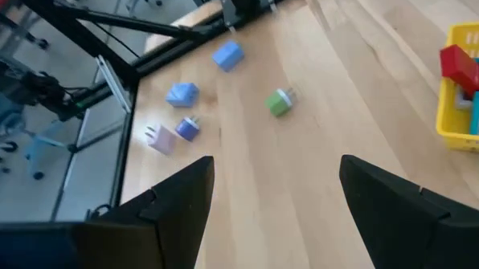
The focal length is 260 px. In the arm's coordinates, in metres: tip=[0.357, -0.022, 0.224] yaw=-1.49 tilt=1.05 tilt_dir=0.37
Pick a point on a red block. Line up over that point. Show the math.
Red block: pixel (461, 69)
Spot straight below the gripper: (363, 255)
Offset right in the image ≈ 0.142 m
Offset up in the image ≈ 0.151 m
Image right, in the arm's axes = (cos(yaw), sin(yaw)) = (cos(-1.49), sin(-1.49)) = (0.081, -0.997)
Image up, in the arm's axes = (-sin(yaw), cos(yaw)) = (0.997, 0.081)
Move = offset right × image right + offset up × image up = 0.142 × (0.081, -0.997) + 0.151 × (0.997, 0.081) = (0.162, -0.129) m
Target = tip + move = (0.357, -0.022) + (0.162, -0.129) = (0.519, -0.151) m
Length of the move = √(0.162² + (-0.129)²) = 0.207 m
Lined up already (within 0.02 m)? 0.207 ≥ 0.02, so no
